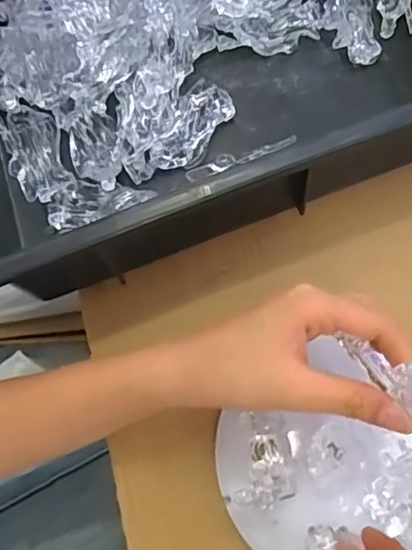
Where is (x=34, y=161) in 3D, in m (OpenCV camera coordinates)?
(-0.126, -0.085, 0.395)

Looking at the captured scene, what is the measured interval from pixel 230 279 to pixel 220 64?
0.178 meters

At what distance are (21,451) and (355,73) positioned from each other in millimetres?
347

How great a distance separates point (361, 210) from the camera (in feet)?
1.249

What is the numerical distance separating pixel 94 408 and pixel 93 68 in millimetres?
234

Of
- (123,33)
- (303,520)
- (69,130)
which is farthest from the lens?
(69,130)

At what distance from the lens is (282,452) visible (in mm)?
327

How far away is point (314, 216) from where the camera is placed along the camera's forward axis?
0.381 metres

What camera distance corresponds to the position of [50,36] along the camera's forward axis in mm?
370

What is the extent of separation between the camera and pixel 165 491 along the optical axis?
34.0 centimetres

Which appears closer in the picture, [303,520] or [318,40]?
[303,520]

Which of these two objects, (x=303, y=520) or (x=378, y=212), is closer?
(x=303, y=520)

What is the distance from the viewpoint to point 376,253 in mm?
377

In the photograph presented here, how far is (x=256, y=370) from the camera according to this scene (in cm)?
26.1

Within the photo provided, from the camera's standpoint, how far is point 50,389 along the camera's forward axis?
30.1 centimetres

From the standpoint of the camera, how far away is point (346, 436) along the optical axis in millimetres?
319

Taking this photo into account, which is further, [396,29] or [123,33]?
[396,29]

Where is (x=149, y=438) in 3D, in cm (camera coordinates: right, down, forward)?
(-3.3, 9.5, 34.4)

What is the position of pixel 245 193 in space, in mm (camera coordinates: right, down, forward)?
(23, -48, 307)

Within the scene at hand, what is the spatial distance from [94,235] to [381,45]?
282 millimetres

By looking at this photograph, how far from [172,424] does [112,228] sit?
12.6 centimetres

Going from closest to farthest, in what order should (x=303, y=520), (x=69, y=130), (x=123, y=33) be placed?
(x=303, y=520) < (x=123, y=33) < (x=69, y=130)

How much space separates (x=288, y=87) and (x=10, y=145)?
0.221 m
